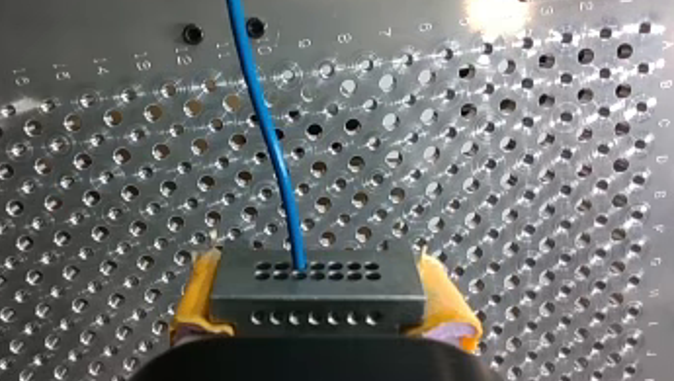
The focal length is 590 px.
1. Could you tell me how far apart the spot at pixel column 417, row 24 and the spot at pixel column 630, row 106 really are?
Best guess: 12.1 cm.
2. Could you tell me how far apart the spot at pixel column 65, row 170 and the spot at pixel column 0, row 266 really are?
Best guess: 6.6 cm.
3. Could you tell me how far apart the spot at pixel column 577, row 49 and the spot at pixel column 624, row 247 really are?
Best guess: 11.6 cm.
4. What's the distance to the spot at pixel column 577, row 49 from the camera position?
I'd say 30.4 cm.
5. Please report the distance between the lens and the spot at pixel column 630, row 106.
That's 31.5 cm.
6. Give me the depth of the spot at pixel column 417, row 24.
The camera is 29.3 cm from the spot at pixel column 417, row 24.
